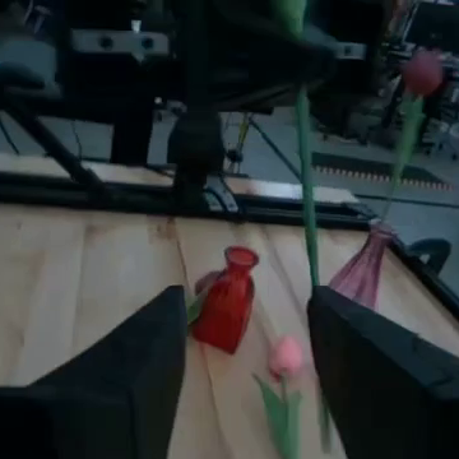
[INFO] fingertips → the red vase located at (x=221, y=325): 343 millimetres
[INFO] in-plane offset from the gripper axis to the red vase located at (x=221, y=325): left 1 millimetre, then down 194 millimetres
